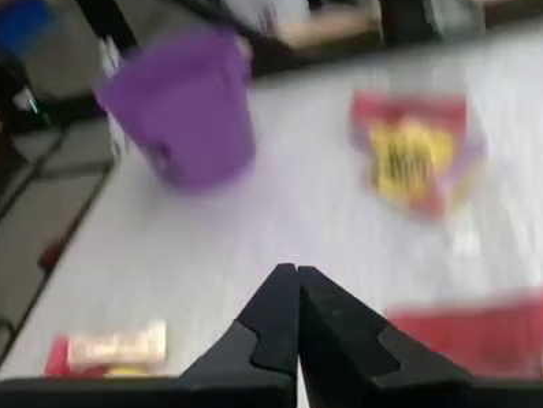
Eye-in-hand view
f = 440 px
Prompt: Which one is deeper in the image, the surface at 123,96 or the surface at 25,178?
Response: Of the surface at 25,178 and the surface at 123,96, the more remote from the camera is the surface at 25,178.

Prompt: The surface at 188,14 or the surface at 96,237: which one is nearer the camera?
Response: Weighing the surface at 188,14 against the surface at 96,237 for camera distance, the nearer is the surface at 96,237.

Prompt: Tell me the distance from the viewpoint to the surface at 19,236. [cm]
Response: The estimated depth of the surface at 19,236 from the camera is 203.8 centimetres.

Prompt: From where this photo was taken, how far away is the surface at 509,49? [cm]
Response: Judging by eye, the surface at 509,49 is 49.0 centimetres from the camera.

